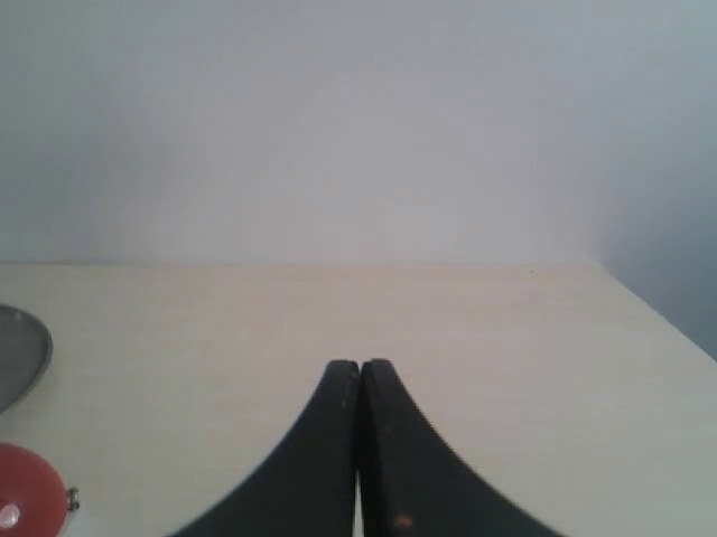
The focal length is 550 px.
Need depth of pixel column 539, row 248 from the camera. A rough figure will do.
roughly 71 centimeters
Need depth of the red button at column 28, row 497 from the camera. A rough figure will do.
roughly 19 centimeters
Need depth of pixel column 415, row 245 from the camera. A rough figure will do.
roughly 69 centimeters
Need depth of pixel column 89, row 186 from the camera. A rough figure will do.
roughly 61 centimeters
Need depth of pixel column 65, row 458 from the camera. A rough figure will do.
roughly 38 centimeters
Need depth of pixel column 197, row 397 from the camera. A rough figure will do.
roughly 44 centimeters
